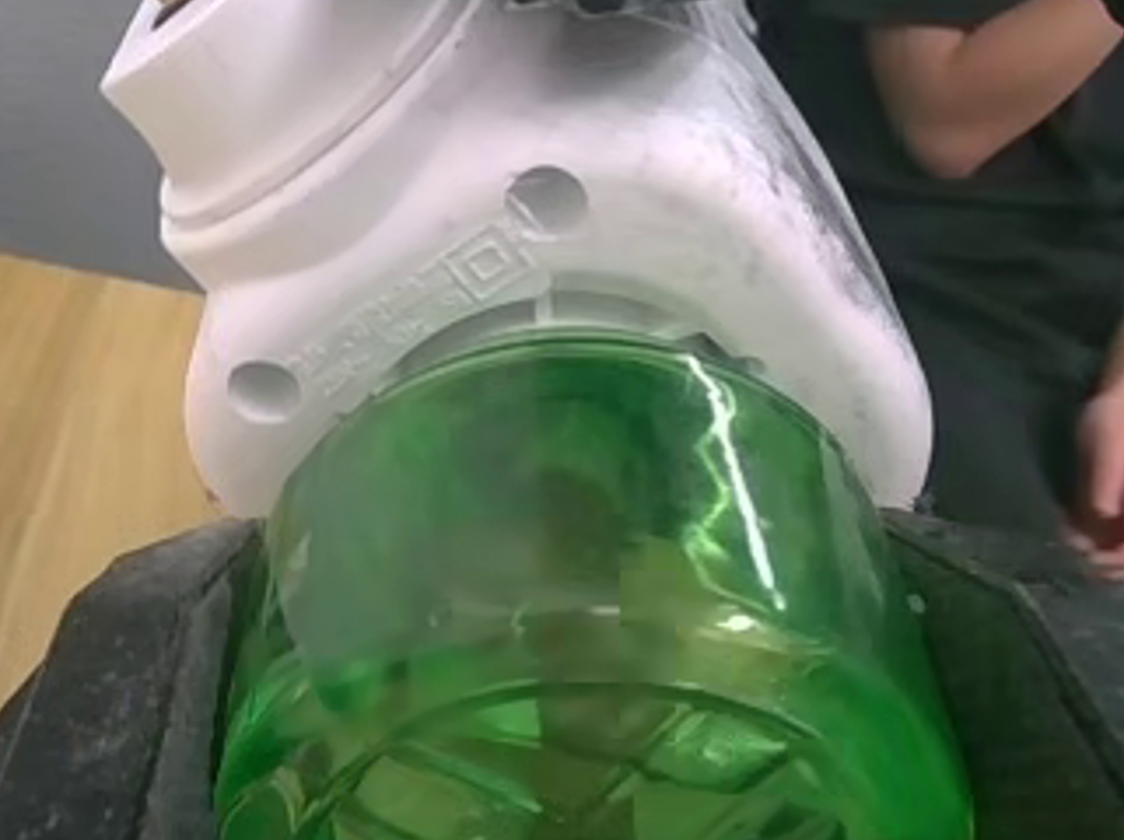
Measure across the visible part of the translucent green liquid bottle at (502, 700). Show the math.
Real span ≈ 3.9 cm
Endpoints: (229, 700), (936, 700)
Span in pixels = 936 - 229 = 707 px
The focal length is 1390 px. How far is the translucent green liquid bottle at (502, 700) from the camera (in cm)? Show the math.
Distance = focal length · real span / span in pixels = 1390 · 3.9 / 707 = 7.7 cm
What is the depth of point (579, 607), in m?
0.070
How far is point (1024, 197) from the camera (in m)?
1.004
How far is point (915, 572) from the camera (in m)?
0.086
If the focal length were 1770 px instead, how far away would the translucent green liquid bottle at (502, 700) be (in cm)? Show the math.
Distance = focal length · real span / span in pixels = 1770 · 3.9 / 707 = 9.8 cm
